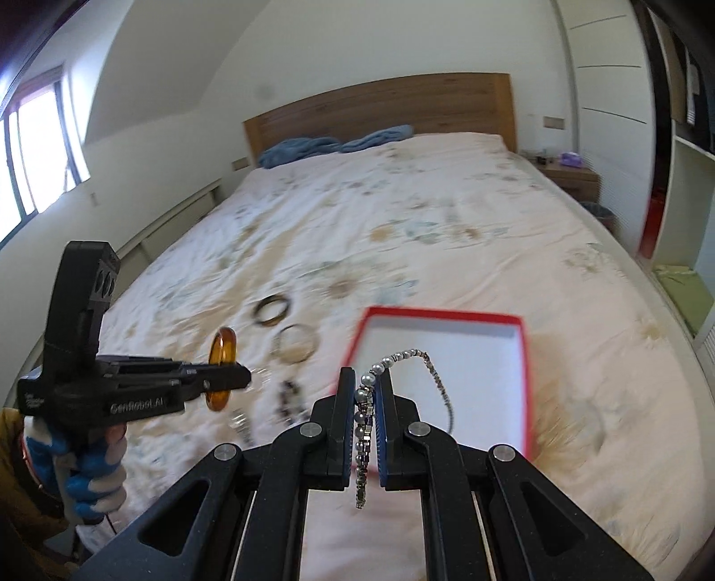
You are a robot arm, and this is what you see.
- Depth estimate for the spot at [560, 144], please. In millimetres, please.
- 1307 mm
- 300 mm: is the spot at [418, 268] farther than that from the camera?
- yes
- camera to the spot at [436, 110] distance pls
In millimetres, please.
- 1357 mm
